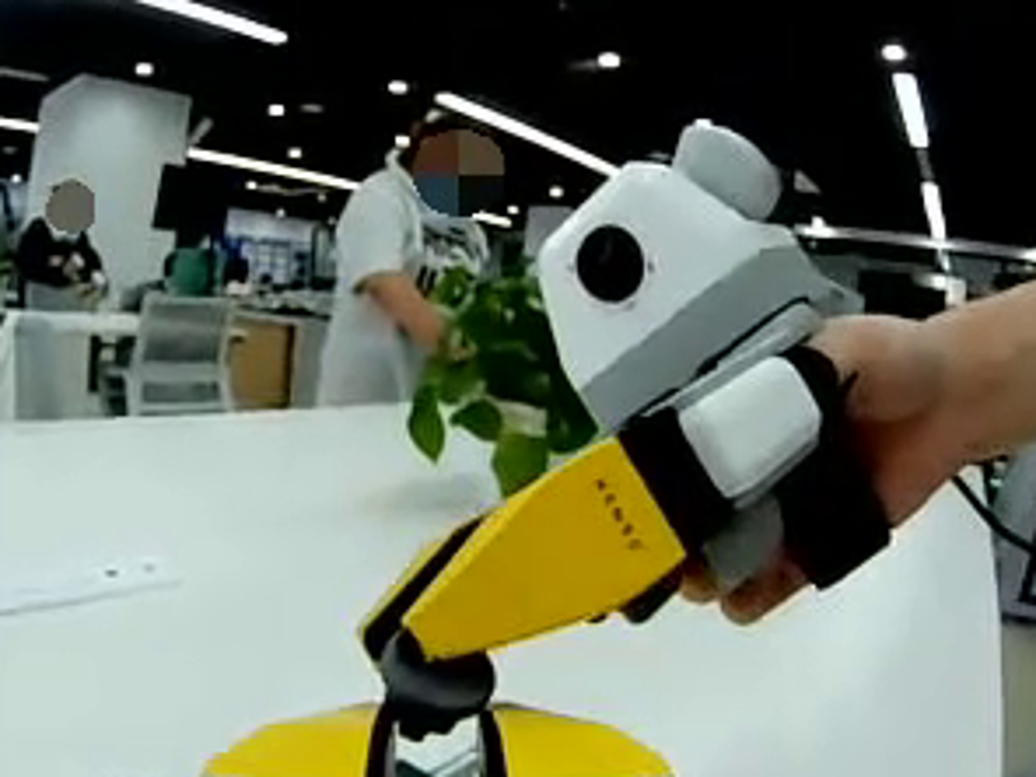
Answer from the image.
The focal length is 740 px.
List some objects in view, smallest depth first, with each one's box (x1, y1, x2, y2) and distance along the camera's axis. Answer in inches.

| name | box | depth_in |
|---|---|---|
| green potted plant | [406, 270, 595, 497] | 31.4 |
| gray mesh office chair | [122, 294, 234, 416] | 125.7 |

